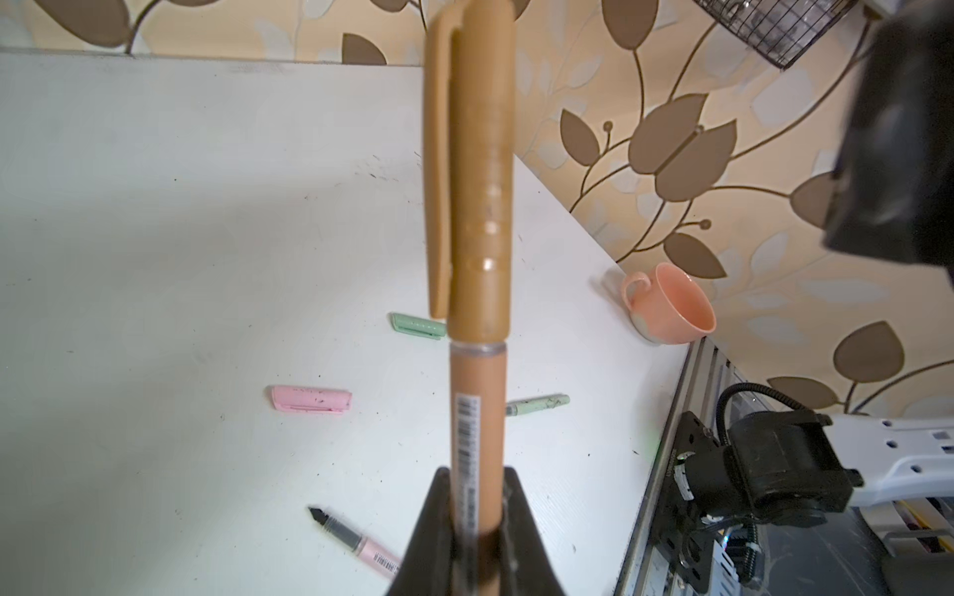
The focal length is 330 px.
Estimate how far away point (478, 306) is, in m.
0.061
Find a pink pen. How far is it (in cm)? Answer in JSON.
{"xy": [385, 563], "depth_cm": 23.3}
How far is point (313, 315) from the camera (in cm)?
30.5
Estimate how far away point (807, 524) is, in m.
0.292
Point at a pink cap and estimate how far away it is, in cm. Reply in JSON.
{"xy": [313, 400], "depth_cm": 26.0}
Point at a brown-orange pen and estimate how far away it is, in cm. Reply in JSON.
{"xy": [468, 60], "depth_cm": 5.5}
